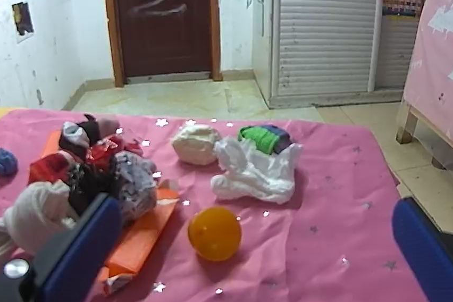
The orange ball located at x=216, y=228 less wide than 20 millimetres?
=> no
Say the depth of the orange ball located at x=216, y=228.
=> The camera is 8.9 inches from the orange ball located at x=216, y=228.
